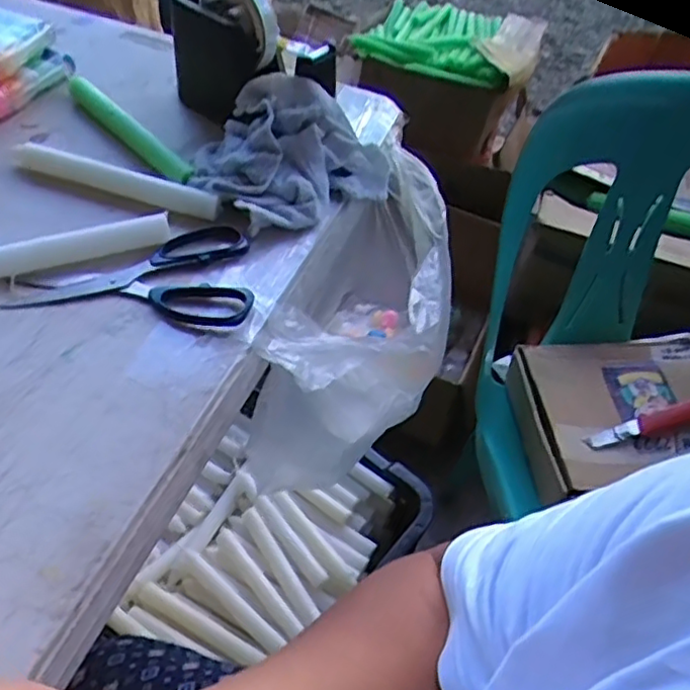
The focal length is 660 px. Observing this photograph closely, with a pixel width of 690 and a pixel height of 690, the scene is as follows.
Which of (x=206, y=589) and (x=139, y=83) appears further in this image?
(x=206, y=589)

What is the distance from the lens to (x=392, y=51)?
1.32 meters

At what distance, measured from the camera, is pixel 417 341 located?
568mm

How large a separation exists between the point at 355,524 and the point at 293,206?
522 millimetres

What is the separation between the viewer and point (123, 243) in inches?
20.62

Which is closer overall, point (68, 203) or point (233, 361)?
point (233, 361)

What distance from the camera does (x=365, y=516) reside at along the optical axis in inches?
37.63

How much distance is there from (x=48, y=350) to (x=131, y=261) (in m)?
0.10

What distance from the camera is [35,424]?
1.361ft

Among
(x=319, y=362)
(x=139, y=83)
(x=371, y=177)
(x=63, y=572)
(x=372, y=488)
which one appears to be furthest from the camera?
(x=372, y=488)

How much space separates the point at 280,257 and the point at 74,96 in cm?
29.7

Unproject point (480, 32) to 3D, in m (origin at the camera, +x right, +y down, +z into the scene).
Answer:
(0.302, -0.698, 1.482)

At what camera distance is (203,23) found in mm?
596

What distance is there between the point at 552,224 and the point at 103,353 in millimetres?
847

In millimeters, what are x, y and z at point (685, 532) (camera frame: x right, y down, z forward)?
(105, 58, 203)

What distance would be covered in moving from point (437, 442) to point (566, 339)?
1.258ft

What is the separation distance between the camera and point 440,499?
1256 millimetres

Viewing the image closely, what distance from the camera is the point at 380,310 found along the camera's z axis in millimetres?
789

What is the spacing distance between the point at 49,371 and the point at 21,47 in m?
0.37

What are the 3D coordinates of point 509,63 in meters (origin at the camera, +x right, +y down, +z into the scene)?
(0.342, -0.586, 1.376)

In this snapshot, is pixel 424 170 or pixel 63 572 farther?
pixel 424 170

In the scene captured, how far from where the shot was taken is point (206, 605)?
0.85m

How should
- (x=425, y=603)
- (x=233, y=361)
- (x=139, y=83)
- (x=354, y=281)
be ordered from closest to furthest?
(x=425, y=603) < (x=233, y=361) < (x=139, y=83) < (x=354, y=281)
